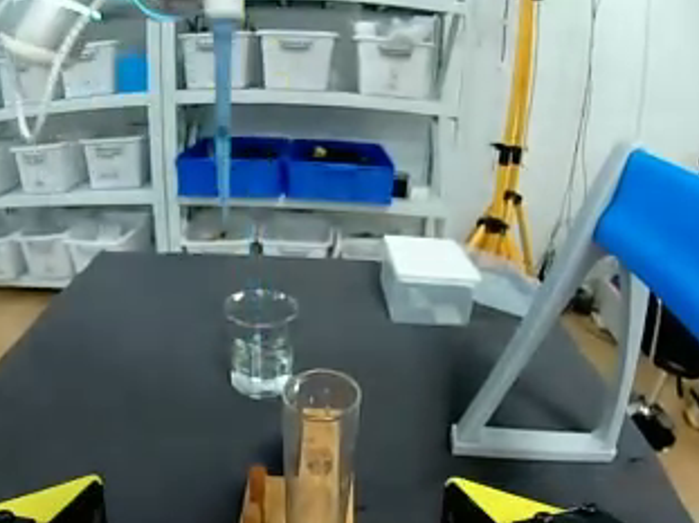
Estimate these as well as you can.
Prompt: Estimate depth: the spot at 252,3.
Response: It's roughly 186.1 cm from the lens.

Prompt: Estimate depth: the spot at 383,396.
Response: It's roughly 43.9 cm from the lens.

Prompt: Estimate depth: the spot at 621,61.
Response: It's roughly 218.3 cm from the lens.

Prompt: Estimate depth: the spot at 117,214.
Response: It's roughly 213.9 cm from the lens.

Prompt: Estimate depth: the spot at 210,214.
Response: It's roughly 210.6 cm from the lens.

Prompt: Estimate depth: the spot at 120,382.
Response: It's roughly 41.1 cm from the lens.

